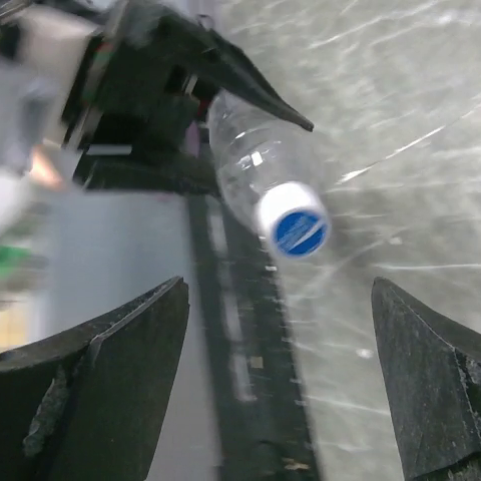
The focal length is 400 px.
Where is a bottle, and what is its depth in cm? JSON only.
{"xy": [267, 164], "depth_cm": 20.2}
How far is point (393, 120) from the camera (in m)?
0.398
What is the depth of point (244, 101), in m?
0.237
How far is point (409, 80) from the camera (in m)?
0.399
